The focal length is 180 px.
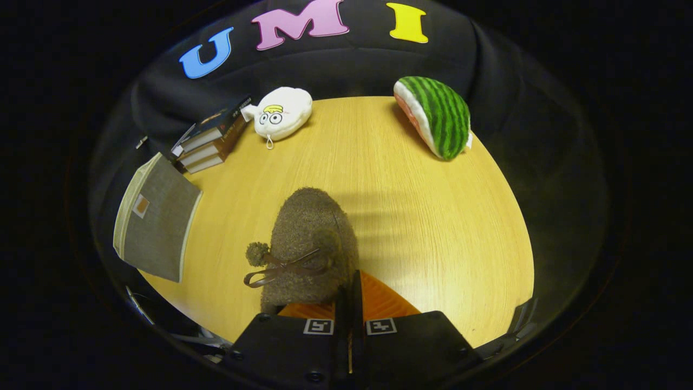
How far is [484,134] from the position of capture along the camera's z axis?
1.856 ft

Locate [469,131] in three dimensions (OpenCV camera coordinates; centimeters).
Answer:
(22.8, -15.6, 26.4)

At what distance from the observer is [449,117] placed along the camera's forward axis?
255 millimetres

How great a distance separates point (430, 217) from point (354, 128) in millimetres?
294

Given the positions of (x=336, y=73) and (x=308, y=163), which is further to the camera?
(x=336, y=73)

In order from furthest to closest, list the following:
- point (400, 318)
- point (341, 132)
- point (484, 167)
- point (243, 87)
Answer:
1. point (243, 87)
2. point (341, 132)
3. point (484, 167)
4. point (400, 318)

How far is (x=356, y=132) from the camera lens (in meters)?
0.379

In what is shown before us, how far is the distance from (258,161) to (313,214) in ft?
1.008

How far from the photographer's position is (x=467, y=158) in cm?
31.0

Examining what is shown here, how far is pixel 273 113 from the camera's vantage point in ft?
1.086

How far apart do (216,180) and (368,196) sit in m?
0.374

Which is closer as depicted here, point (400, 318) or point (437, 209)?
point (400, 318)

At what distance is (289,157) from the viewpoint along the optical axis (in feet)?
1.157

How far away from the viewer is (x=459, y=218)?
23.8cm

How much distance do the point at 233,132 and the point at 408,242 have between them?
1.789 feet

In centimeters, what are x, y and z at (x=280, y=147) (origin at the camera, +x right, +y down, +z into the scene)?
(-16.9, -15.0, 38.0)

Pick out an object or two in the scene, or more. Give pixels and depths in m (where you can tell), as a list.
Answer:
- wooden worktop (433,216): 0.244 m
- small pompom (257,253)
- watermelon-slice cushion (437,114): 0.258 m
- white plush toy (281,112): 0.336 m
- brown fuzzy shoe (310,244): 0.125 m
- flat grey fabric storage box (154,219)

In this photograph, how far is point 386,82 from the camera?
0.553 metres
